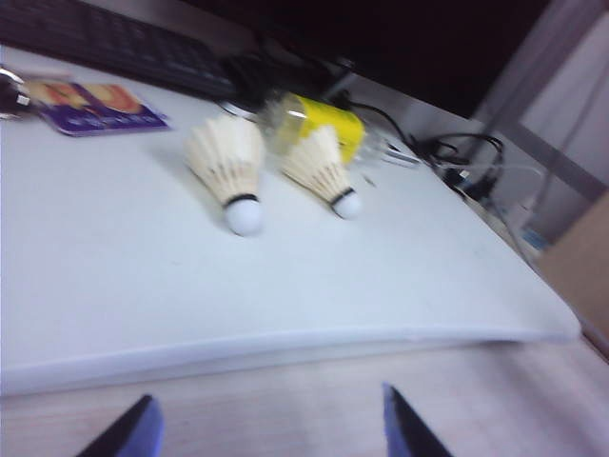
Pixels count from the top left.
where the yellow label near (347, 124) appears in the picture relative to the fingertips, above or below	Above
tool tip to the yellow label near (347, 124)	41.8 centimeters
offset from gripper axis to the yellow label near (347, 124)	Right: 4.4 centimeters, down: 5.1 centimeters
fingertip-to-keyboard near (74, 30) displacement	Left: 20.9 centimeters, up: 4.7 centimeters, forward: 36.3 centimeters
